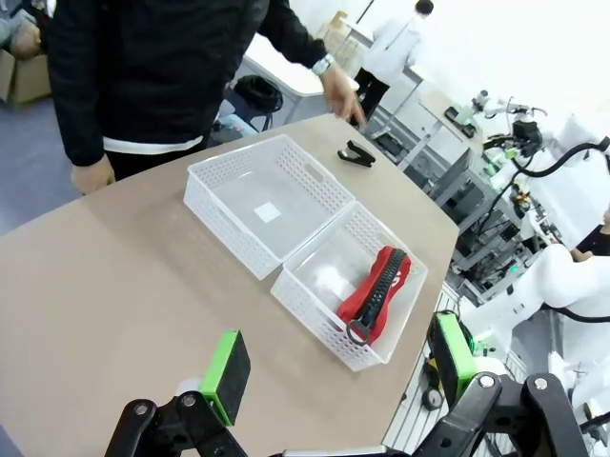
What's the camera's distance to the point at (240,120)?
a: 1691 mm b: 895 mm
a
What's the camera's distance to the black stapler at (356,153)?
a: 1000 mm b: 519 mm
a
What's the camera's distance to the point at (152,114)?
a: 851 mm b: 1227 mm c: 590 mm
c
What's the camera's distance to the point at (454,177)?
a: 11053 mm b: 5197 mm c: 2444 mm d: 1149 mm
c
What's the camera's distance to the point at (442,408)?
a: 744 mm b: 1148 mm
a
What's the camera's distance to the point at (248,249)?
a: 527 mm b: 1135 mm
a
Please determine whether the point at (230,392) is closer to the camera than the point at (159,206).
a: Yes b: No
a
